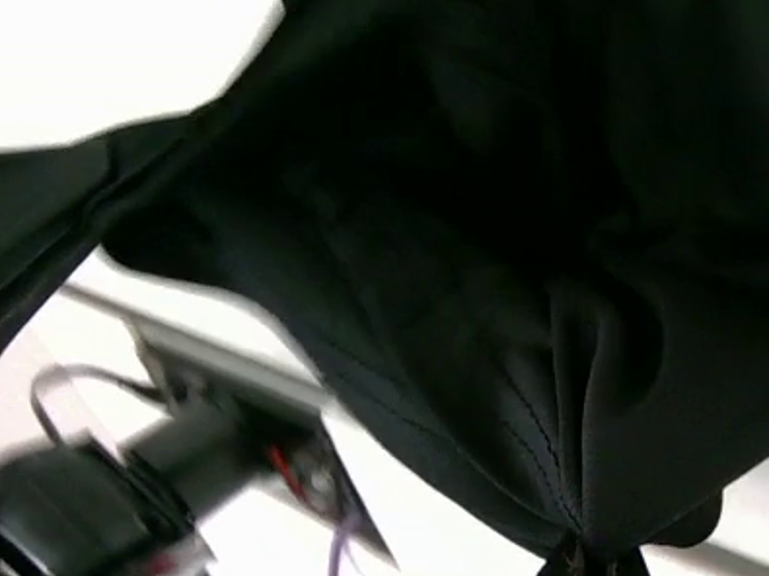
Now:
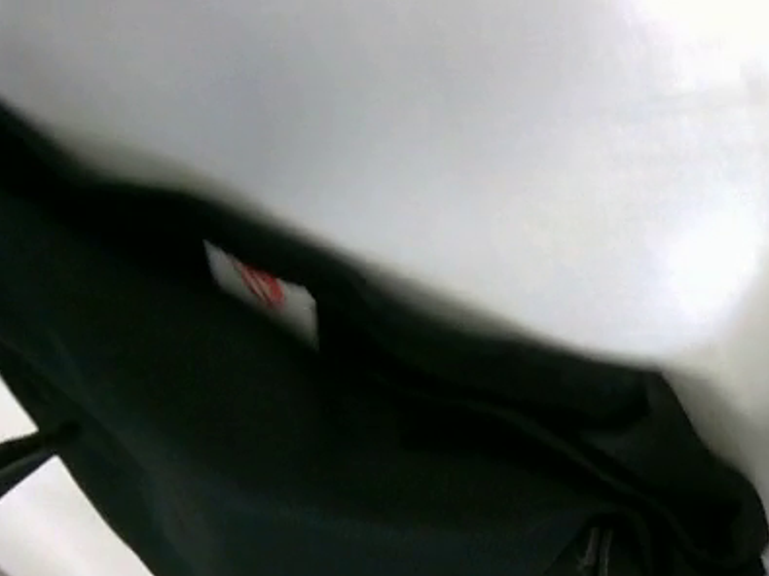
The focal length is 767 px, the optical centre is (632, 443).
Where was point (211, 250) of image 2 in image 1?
out of view
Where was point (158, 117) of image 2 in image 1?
out of view
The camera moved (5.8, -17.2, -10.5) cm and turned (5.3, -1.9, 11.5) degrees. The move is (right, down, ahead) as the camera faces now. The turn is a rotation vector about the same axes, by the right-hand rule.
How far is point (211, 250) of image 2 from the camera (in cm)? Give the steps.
In image 1: out of view, so can't triangulate
Estimated depth: about 16.4 cm
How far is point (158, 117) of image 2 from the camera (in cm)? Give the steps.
In image 1: out of view, so can't triangulate
Estimated depth: about 15.0 cm
